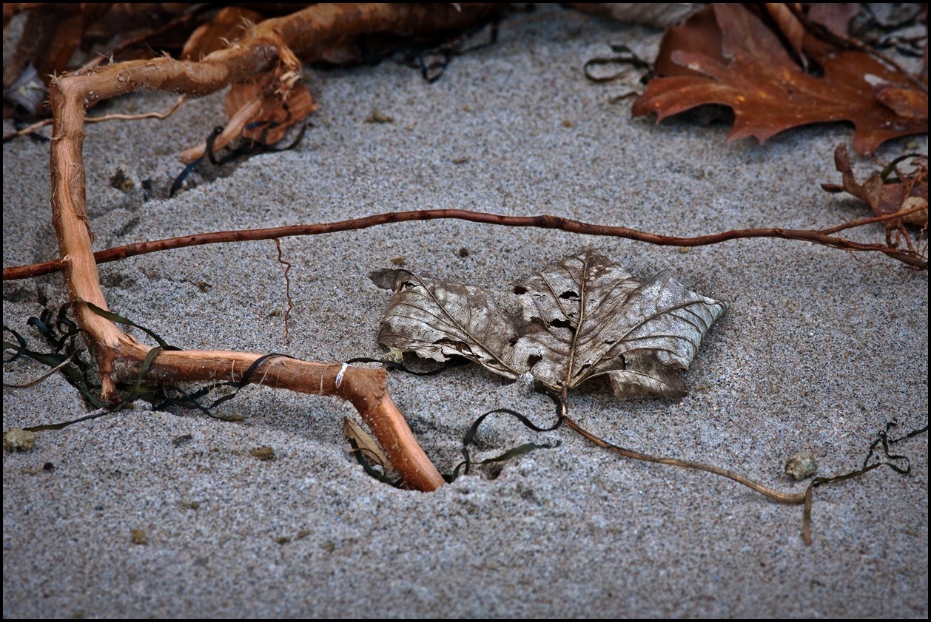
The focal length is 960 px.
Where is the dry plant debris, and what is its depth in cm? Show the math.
Location: (558, 325)
Edge pixels: (385, 316), (703, 333)
Apparent size = √((703 - 385)² + (333 - 316)²) = 318 px
Real size ≈ 12.5 cm
Distance = focal length · real size / apparent size = 960 · 12.5 / 318 = 37.7 cm
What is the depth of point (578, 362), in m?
0.366
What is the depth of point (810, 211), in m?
0.449
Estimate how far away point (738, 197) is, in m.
0.456
